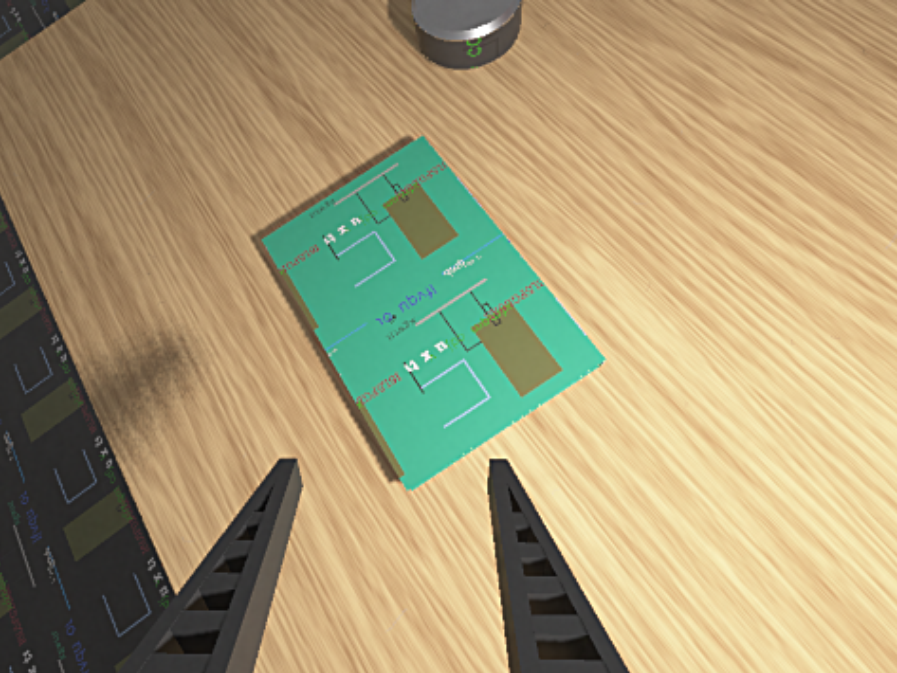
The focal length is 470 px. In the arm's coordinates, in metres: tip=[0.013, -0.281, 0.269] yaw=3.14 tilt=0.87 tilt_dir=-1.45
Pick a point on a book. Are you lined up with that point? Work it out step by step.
Book: at (427, 311)
Where the gripper would land if lowered vertically: (456, 478)
Offset right in the picture ≈ -0.015 m
Offset up in the picture ≈ 0.105 m
Picture right, in the arm's axes = (cos(yaw), sin(yaw)) = (cos(3.14), sin(3.14)) = (-1.000, 0.002)
Picture up, in the arm's axes = (-sin(yaw), cos(yaw)) = (-0.002, -1.000)
Move = offset right · picture right + offset up · picture up = -0.015 · (-1.000, 0.002) + 0.105 · (-0.002, -1.000) = (0.015, -0.105) m
Goal = tip + move = (0.013, -0.281) + (0.015, -0.105) = (0.028, -0.386) m
Length of the move = √(0.015² + (-0.105)²) = 0.106 m
Lined up (within 0.02 m)? 0.106 ≥ 0.02, so no
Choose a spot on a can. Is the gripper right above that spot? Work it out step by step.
Can: at (465, 31)
Where the gripper would land if lowered vertically: (456, 478)
Offset right in the picture ≈ 0.015 m
Offset up in the picture ≈ 0.316 m
Picture right, in the arm's axes = (cos(yaw), sin(yaw)) = (cos(3.14), sin(3.14)) = (-1.000, 0.002)
Picture up, in the arm's axes = (-sin(yaw), cos(yaw)) = (-0.002, -1.000)
Move = offset right · picture right + offset up · picture up = 0.015 · (-1.000, 0.002) + 0.316 · (-0.002, -1.000) = (-0.016, -0.316) m
Goal = tip + move = (0.013, -0.281) + (-0.016, -0.316) = (-0.003, -0.597) m
Length of the move = √((-0.016)² + (-0.316)²) = 0.316 m
Lined up (within 0.02 m)? 0.316 ≥ 0.02, so no
